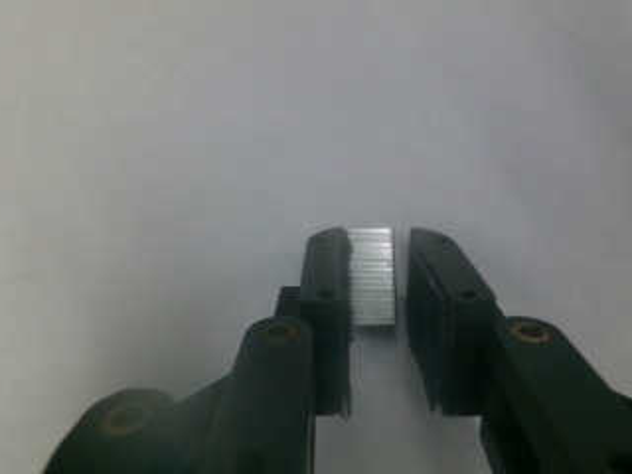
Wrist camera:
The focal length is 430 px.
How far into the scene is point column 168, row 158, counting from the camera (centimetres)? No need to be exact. 13 centimetres.
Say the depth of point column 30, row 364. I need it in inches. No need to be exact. 5 inches.
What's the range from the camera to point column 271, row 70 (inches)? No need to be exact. 5 inches.
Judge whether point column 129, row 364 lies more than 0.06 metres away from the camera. Yes.
